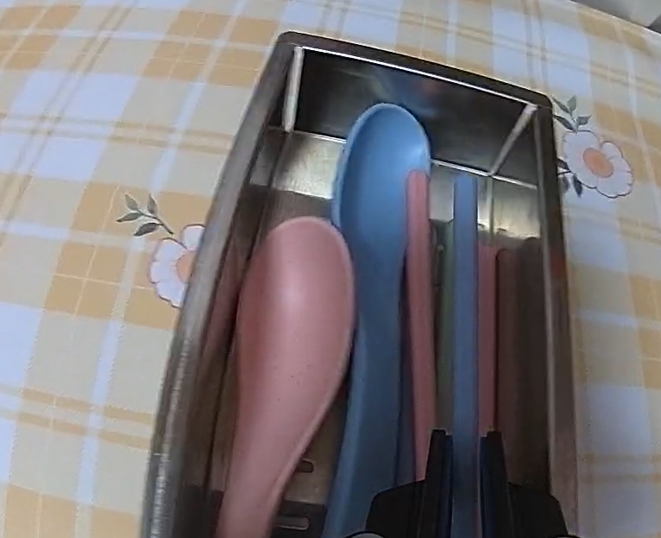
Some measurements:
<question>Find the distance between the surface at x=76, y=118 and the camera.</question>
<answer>Maybe 19.2 centimetres.</answer>
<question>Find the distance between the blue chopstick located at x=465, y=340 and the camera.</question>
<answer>Maybe 14.0 centimetres.</answer>
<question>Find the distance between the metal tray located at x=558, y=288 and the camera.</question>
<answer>Maybe 13.4 centimetres.</answer>
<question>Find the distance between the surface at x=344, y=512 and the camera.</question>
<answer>Maybe 12.1 centimetres.</answer>
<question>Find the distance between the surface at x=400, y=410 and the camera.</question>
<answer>Maybe 13.9 centimetres.</answer>
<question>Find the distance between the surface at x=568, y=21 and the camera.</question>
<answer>Maybe 26.6 centimetres.</answer>
